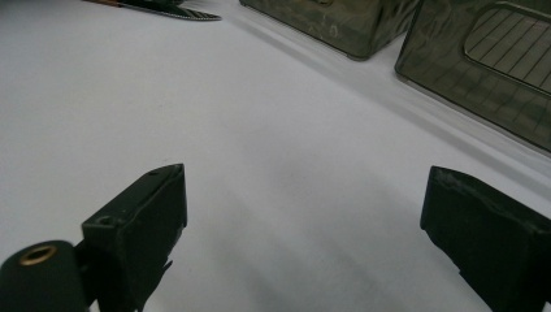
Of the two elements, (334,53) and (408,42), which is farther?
(334,53)

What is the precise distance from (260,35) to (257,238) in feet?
0.58

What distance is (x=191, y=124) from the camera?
179 millimetres

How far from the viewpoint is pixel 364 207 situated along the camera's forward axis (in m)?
0.14

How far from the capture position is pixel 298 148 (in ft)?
0.54

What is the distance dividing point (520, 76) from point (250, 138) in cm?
19.4

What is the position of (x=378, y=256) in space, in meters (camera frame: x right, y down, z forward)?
(0.046, 0.045, 0.125)

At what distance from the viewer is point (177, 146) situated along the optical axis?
16.8cm

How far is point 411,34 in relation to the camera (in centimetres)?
17.6

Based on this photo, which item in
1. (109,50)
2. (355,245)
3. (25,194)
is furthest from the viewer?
(109,50)

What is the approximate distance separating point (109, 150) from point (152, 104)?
42mm

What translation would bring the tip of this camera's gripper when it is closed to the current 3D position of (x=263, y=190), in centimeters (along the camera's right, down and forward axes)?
(-1.5, 1.2, 3.6)

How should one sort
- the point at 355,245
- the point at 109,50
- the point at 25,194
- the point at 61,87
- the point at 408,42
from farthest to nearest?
the point at 109,50 > the point at 61,87 > the point at 408,42 > the point at 25,194 > the point at 355,245

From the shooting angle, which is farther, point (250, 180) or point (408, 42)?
point (408, 42)

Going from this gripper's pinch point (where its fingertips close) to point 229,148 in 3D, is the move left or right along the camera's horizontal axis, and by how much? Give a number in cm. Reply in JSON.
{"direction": "left", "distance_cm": 3.6}

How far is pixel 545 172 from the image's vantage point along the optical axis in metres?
0.15

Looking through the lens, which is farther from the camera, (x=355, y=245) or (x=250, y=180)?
(x=250, y=180)

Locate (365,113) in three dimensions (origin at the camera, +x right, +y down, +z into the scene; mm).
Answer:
(58, -27, 180)

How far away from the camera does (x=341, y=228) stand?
13.4 cm

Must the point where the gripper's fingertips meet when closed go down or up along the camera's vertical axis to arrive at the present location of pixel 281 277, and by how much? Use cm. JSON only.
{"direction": "down", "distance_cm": 4.6}

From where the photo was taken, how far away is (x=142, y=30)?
251mm

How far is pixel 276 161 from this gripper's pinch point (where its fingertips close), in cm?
4.7

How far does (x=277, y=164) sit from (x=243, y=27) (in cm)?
15.0

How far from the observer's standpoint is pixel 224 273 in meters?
0.12

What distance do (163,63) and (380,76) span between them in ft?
0.54

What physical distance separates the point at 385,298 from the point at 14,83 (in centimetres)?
28.0

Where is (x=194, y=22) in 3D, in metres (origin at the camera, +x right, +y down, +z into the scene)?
(-0.074, -0.121, 0.256)
